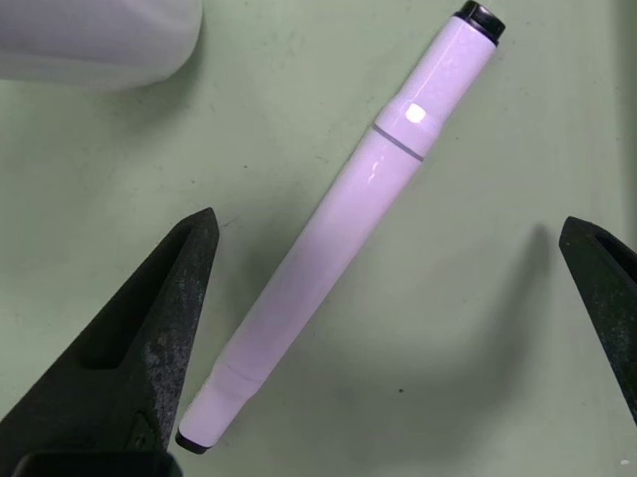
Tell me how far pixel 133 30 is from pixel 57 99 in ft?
0.196

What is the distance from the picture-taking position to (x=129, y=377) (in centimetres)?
7.5

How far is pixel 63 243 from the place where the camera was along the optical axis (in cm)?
14.9

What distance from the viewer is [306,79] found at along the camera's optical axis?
0.126 meters

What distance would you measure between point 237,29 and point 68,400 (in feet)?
0.316

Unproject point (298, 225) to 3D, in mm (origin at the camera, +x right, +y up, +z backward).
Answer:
(-6, 4, -140)

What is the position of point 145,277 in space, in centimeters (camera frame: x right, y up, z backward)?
(-3.5, -0.8, -9.7)

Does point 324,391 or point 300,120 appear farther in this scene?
point 324,391

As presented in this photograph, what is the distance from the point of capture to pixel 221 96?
130 mm

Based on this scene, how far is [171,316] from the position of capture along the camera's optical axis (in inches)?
3.68

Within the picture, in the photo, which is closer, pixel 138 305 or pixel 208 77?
pixel 138 305

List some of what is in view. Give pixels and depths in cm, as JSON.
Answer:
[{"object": "white marker", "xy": [337, 226], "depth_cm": 12.3}]

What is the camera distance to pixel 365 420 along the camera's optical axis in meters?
0.161

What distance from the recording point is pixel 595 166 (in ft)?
0.414

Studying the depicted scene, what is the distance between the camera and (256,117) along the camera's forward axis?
13.1 cm

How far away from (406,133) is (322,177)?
3.0 cm

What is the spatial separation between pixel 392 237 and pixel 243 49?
0.067m

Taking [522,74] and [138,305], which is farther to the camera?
[522,74]
